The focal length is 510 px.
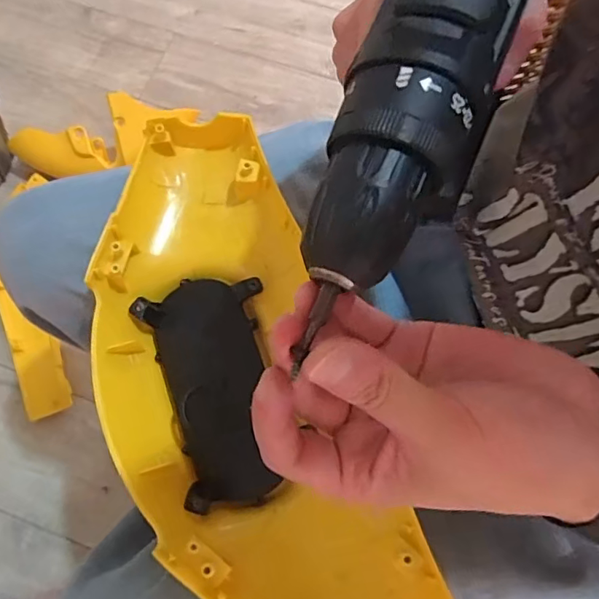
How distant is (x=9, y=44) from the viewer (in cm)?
100.3

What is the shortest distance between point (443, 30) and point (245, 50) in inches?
41.76

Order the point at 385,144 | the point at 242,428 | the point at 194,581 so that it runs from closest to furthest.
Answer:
the point at 385,144 → the point at 194,581 → the point at 242,428

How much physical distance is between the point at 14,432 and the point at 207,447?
0.559 metres

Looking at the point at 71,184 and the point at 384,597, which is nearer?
the point at 384,597

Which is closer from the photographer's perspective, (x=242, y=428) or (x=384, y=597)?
(x=384, y=597)

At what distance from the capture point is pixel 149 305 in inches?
14.02

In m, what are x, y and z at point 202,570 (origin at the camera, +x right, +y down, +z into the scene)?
(-0.056, 0.150, 0.280)

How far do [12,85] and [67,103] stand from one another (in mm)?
114

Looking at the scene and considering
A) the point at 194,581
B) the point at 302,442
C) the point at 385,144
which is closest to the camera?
the point at 385,144

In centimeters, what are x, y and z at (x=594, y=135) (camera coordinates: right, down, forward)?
(15.8, -9.1, 31.2)

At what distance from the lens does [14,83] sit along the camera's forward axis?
952 millimetres

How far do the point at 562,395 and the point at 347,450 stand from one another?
81 millimetres

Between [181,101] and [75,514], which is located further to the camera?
[181,101]

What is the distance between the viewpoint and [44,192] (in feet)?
1.240

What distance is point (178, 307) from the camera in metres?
0.371

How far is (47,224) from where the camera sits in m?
0.351

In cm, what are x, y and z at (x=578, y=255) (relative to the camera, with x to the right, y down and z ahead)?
(16.4, -2.7, 33.9)

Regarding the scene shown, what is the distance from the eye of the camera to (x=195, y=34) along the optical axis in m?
1.109

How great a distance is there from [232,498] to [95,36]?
1.091 metres

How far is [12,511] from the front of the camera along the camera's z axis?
71.7cm

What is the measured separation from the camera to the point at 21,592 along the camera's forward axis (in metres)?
0.672

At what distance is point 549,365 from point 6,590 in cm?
78.2
